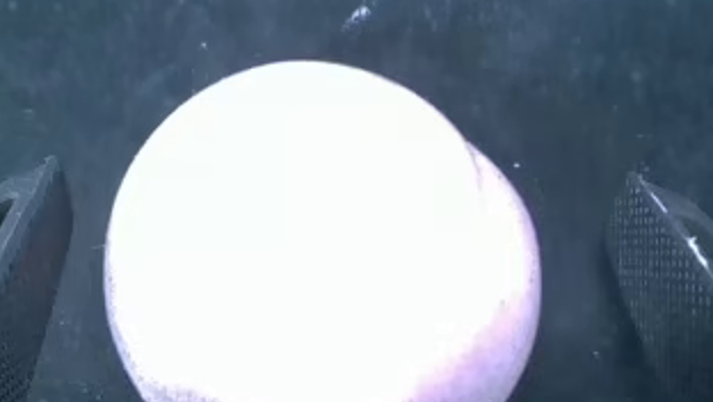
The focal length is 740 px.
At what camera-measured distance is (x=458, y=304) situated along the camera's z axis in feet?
0.329

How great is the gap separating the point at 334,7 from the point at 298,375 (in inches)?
2.79

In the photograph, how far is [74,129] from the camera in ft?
0.456

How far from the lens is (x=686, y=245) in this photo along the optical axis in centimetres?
11.0

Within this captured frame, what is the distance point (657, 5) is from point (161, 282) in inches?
3.93

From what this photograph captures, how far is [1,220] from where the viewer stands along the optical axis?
0.105 meters

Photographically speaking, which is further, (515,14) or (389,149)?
(515,14)

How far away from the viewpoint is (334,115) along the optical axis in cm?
10.8

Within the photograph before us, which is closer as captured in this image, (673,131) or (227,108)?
(227,108)

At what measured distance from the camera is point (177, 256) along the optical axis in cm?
10.3

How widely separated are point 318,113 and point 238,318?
3.2 cm

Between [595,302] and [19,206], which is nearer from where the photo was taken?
[19,206]

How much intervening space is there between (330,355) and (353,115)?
0.114ft

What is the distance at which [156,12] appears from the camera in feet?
0.450

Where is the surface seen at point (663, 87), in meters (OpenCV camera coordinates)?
(0.055, -0.020, 0.141)

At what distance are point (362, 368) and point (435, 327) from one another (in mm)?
11

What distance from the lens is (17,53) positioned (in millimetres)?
137

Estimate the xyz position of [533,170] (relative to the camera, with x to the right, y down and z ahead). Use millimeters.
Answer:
(32, -6, 142)

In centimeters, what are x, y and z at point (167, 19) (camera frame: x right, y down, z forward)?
(-3.5, -3.4, 13.7)

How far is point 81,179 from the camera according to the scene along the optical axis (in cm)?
14.0
